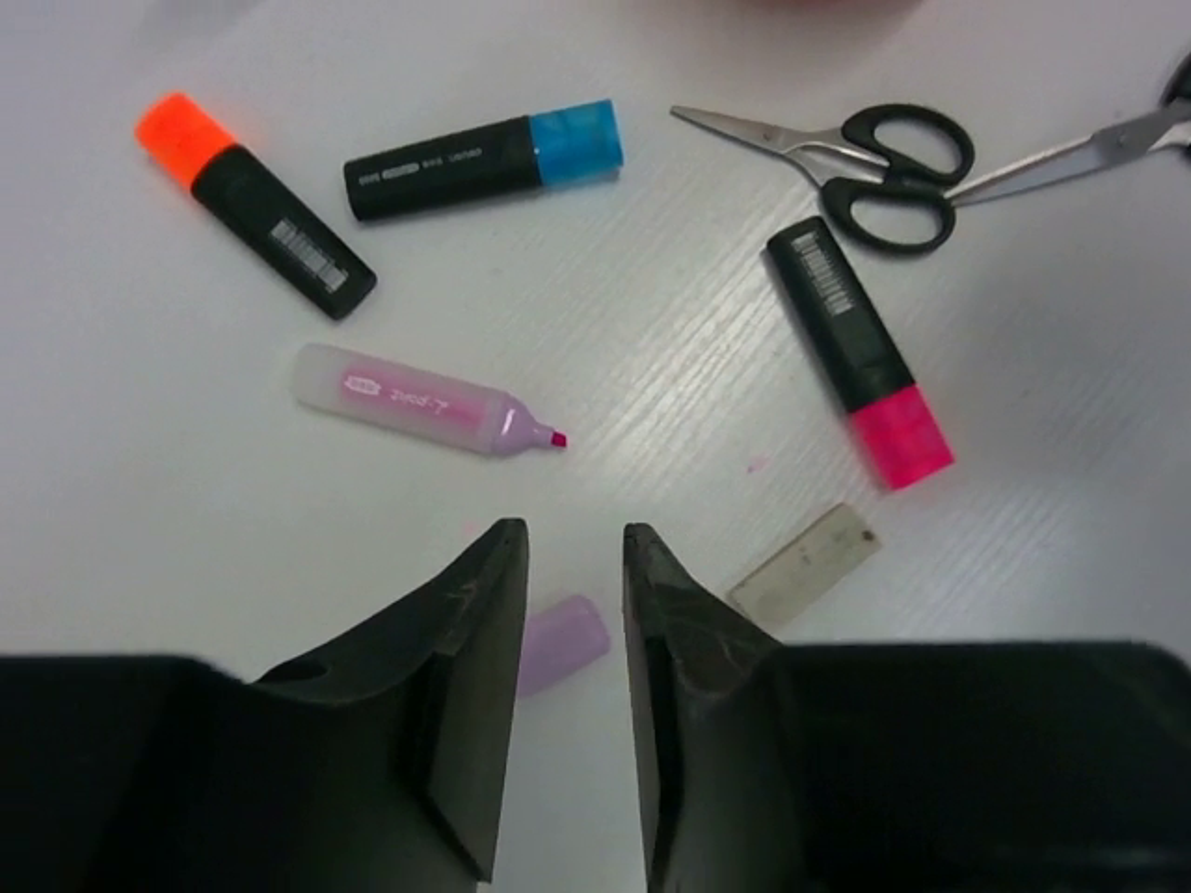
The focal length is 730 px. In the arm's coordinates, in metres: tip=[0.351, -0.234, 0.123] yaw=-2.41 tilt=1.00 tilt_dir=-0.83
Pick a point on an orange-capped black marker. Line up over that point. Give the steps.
Orange-capped black marker: pixel (179, 134)
Going straight down, the gripper lands at: (592, 538)
Offset right in the image ≈ -0.153 m
Offset up in the image ≈ 0.150 m
Image right, in the arm's axes = (cos(yaw), sin(yaw)) = (cos(-2.41), sin(-2.41)) = (-0.744, -0.668)
Image up, in the arm's axes = (-sin(yaw), cos(yaw)) = (0.668, -0.744)
Move = offset right × image right + offset up × image up = -0.153 × (-0.744, -0.668) + 0.150 × (0.668, -0.744) = (0.214, -0.009) m
Target = tip + move = (0.351, -0.234) + (0.214, -0.009) = (0.565, -0.243) m
Length of the move = √(0.214² + (-0.009)²) = 0.214 m
Lined up to begin with (within 0.02 m)? 0.214 ≥ 0.02, so no
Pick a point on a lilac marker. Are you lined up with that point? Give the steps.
Lilac marker: pixel (391, 395)
Going straight down, the gripper lands at: (592, 538)
Offset right in the image ≈ -0.072 m
Offset up in the image ≈ 0.051 m
Image right, in the arm's axes = (cos(yaw), sin(yaw)) = (cos(-2.41), sin(-2.41)) = (-0.744, -0.668)
Image up, in the arm's axes = (-sin(yaw), cos(yaw)) = (0.668, -0.744)
Move = offset right × image right + offset up × image up = -0.072 × (-0.744, -0.668) + 0.051 × (0.668, -0.744) = (0.088, 0.010) m
Target = tip + move = (0.351, -0.234) + (0.088, 0.010) = (0.439, -0.224) m
Length of the move = √(0.088² + 0.010²) = 0.089 m
Lined up (within 0.02 m)? 0.089 ≥ 0.02, so no
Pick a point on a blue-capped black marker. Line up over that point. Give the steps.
Blue-capped black marker: pixel (561, 147)
Going straight down, the gripper lands at: (592, 538)
Offset right in the image ≈ -0.011 m
Offset up in the image ≈ 0.142 m
Image right, in the arm's axes = (cos(yaw), sin(yaw)) = (cos(-2.41), sin(-2.41)) = (-0.744, -0.668)
Image up, in the arm's axes = (-sin(yaw), cos(yaw)) = (0.668, -0.744)
Move = offset right × image right + offset up × image up = -0.011 × (-0.744, -0.668) + 0.142 × (0.668, -0.744) = (0.103, -0.098) m
Target = tip + move = (0.351, -0.234) + (0.103, -0.098) = (0.454, -0.332) m
Length of the move = √(0.103² + (-0.098)²) = 0.142 m
Lined up to begin with (within 0.02 m)? 0.142 ≥ 0.02, so no
